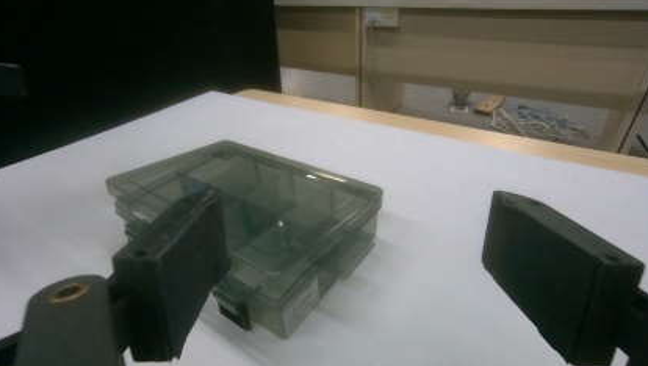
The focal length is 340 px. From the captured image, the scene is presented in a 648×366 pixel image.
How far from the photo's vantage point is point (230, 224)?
0.922 ft

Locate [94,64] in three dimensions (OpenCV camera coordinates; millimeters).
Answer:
(-572, -295, 842)

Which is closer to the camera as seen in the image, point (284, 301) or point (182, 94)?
point (284, 301)

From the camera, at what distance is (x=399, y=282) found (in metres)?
0.258

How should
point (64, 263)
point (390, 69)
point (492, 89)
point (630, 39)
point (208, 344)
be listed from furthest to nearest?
point (390, 69)
point (492, 89)
point (630, 39)
point (64, 263)
point (208, 344)

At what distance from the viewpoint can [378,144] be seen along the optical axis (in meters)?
0.449

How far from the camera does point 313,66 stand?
1873mm

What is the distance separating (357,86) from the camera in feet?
6.098

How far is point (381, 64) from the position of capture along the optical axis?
70.39 inches

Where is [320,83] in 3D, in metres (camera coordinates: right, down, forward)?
(-0.027, -0.709, 2.427)

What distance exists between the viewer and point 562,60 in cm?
136.6

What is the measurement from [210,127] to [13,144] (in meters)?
0.555

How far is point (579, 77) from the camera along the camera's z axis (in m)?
1.363

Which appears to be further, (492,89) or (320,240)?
(492,89)

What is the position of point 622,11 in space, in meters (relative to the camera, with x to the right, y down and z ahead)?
(1.053, -0.605, 1.198)

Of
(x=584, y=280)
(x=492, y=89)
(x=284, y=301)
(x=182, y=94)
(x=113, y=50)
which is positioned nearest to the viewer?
(x=584, y=280)

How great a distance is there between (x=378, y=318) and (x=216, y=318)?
11.3 cm

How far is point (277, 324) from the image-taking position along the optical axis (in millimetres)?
213

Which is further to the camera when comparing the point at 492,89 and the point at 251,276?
the point at 492,89

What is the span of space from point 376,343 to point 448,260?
96 millimetres

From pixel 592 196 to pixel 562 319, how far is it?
33.4 cm

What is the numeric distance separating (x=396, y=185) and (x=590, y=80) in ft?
4.755

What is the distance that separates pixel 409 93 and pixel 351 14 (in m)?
1.077
